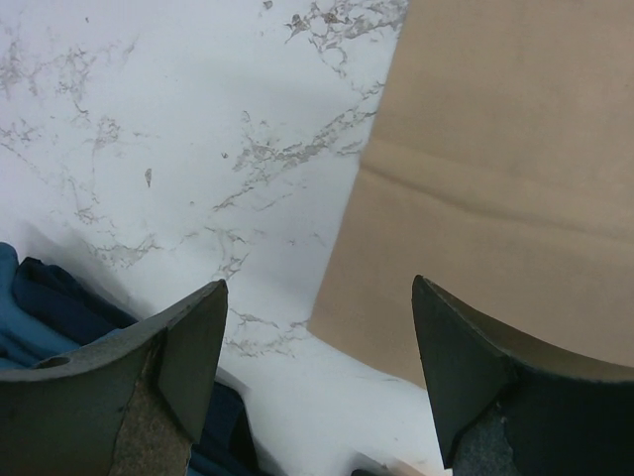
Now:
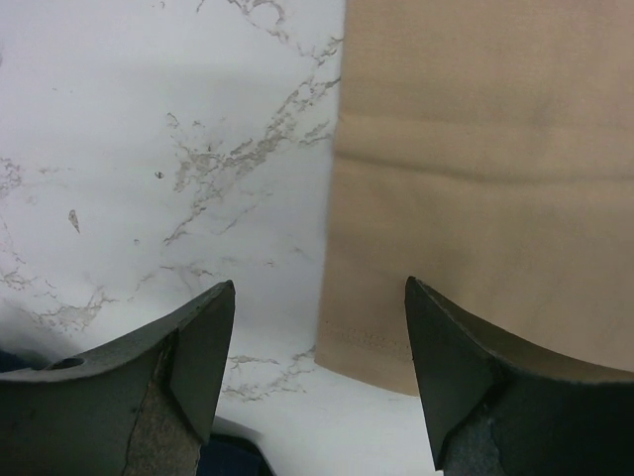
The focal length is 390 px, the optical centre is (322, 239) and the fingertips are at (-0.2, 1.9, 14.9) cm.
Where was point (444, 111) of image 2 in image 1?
[446, 151]
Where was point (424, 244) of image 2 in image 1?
[414, 248]
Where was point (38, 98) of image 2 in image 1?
[150, 80]
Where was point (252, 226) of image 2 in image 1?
[285, 209]
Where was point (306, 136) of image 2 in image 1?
[343, 149]
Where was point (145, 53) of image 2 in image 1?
[239, 63]
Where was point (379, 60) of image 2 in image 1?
[407, 105]
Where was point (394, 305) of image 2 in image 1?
[382, 293]
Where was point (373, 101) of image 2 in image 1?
[397, 133]
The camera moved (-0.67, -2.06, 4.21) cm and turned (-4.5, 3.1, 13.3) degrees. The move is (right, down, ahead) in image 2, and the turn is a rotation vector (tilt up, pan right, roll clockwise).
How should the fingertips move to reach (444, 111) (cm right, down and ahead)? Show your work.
In image 1: (446, 151)
Lens distortion: small
With the camera's turn undone = (446, 151) rotated by (4.5, -3.1, -13.3) degrees = (399, 96)
Shift in x = 399 − 444 = -45 px
Pixels from centre = 399 − 322 = 77 px
Depth = (focal length × move right − pixels from centre × move ahead) ÷ shift = (390 × (-0.67) − 77 × 4.21) ÷ (-45) = (-261.3 − 324.17) ÷ (-45) = -585.47 ÷ (-45) = 13.0 cm
Right of the camera = (x − centre x) × depth ÷ focal length = (444 − 322) × 13.0 ÷ 390 = 4.1 cm
Down from the camera = (y − centre y) × depth ÷ focal length = (111 − 239) × 13.0 ÷ 390 = -4.3 cm
From the fingertips = (right, down, depth) − fingertips = (4.1, -4.3, 13.0) − (-0.2, 1.9, 14.9) = (4.3, -6.2, -1.9) cm
Between the fingers? no
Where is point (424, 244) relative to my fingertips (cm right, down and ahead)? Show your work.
In image 1: (414, 248)
Lens distortion: small
With the camera's turn undone = (414, 248) rotated by (4.5, -3.1, -13.3) degrees = (389, 199)
Shift in y = 199 − 244 = -45 px
Pixels from centre = 199 − 239 = -40 px
Depth = (focal length × move down − pixels from centre × move ahead) ÷ shift = (390 × (-2.06) − (-40) × 4.21) ÷ (-45) = (-803.4 − (-168.4)) ÷ (-45) = -635 ÷ (-45) = 14.1 cm
Right of the camera = (x − centre x) × depth ÷ focal length = (424 − 322) × 14.1 ÷ 390 = 3.7 cm
Down from the camera = (y − centre y) × depth ÷ focal length = (244 − 239) × 14.1 ÷ 390 = 0.2 cm
From the fingertips = (right, down, depth) − fingertips = (3.7, 0.2, 14.1) − (-0.2, 1.9, 14.9) = (3.9, -1.7, -0.8) cm
Between the fingers? maybe
